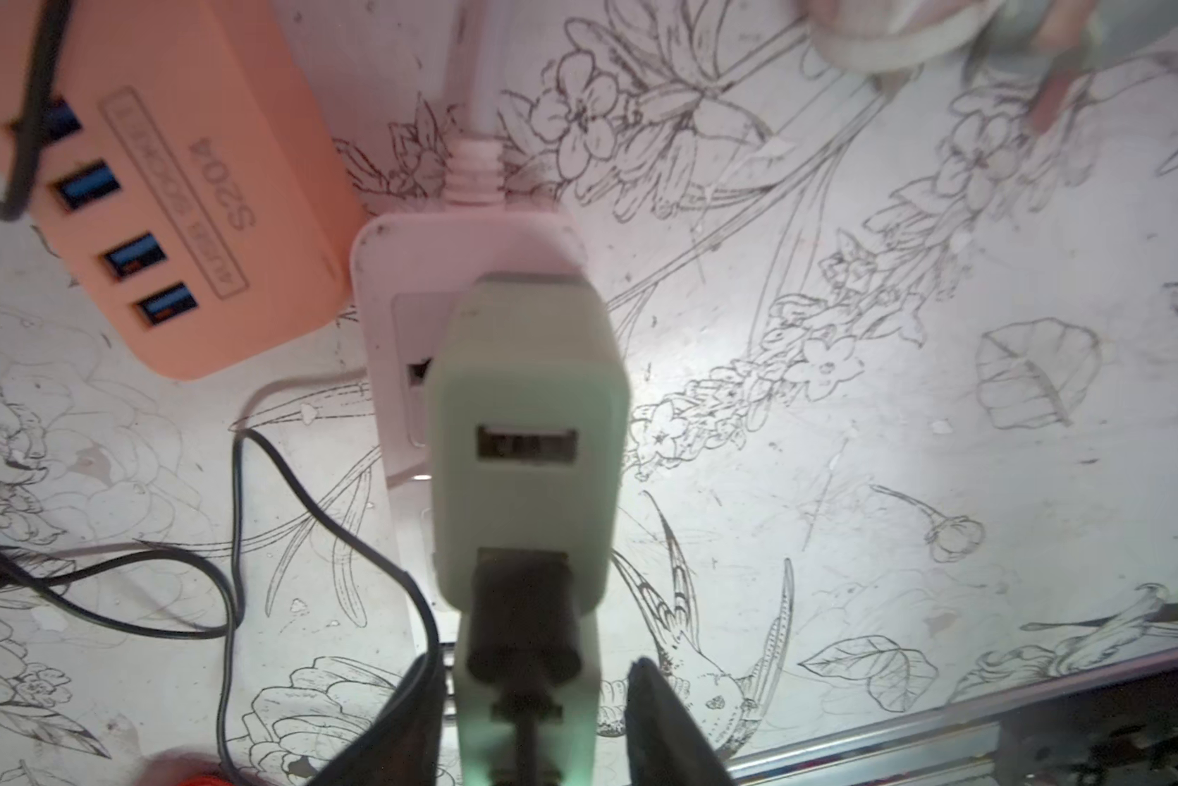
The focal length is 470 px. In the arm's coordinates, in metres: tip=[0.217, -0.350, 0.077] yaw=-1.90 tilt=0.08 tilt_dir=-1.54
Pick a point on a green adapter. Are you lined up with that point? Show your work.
Green adapter: at (526, 382)
Going straight down, the gripper lands at: (539, 683)
Offset right in the image ≈ -0.002 m
Offset up in the image ≈ 0.066 m
Image right, in the arm's axes = (cos(yaw), sin(yaw)) = (cos(-1.90), sin(-1.90)) = (-0.323, -0.946)
Image up, in the arm's axes = (-sin(yaw), cos(yaw)) = (0.946, -0.323)
Move = offset right · image right + offset up · image up = -0.002 · (-0.323, -0.946) + 0.066 · (0.946, -0.323) = (0.063, -0.019) m
Goal = tip + move = (0.217, -0.350) + (0.063, -0.019) = (0.280, -0.369) m
Distance to move = √(0.063² + (-0.019)²) = 0.066 m
Lined up (within 0.02 m)? 0.066 ≥ 0.02, so no
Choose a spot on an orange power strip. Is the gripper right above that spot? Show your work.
Orange power strip: at (125, 167)
Going straight down, the gripper lands at: (539, 683)
Offset right in the image ≈ -0.071 m
Offset up in the image ≈ 0.088 m
Image right, in the arm's axes = (cos(yaw), sin(yaw)) = (cos(-1.90), sin(-1.90)) = (-0.323, -0.946)
Image up, in the arm's axes = (-sin(yaw), cos(yaw)) = (0.946, -0.323)
Move = offset right · image right + offset up · image up = -0.071 · (-0.323, -0.946) + 0.088 · (0.946, -0.323) = (0.106, 0.039) m
Goal = tip + move = (0.217, -0.350) + (0.106, 0.039) = (0.323, -0.311) m
Distance to move = √(0.106² + 0.039²) = 0.113 m
Lined up (within 0.02 m)? 0.113 ≥ 0.02, so no
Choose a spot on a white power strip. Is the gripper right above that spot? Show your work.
White power strip: at (470, 248)
Going straight down, the gripper lands at: (539, 683)
Offset right in the image ≈ -0.011 m
Offset up in the image ≈ 0.075 m
Image right, in the arm's axes = (cos(yaw), sin(yaw)) = (cos(-1.90), sin(-1.90)) = (-0.323, -0.946)
Image up, in the arm's axes = (-sin(yaw), cos(yaw)) = (0.946, -0.323)
Move = offset right · image right + offset up · image up = -0.011 · (-0.323, -0.946) + 0.075 · (0.946, -0.323) = (0.075, -0.014) m
Goal = tip + move = (0.217, -0.350) + (0.075, -0.014) = (0.292, -0.364) m
Distance to move = √(0.075² + (-0.014)²) = 0.076 m
Lined up (within 0.02 m)? 0.076 ≥ 0.02, so no
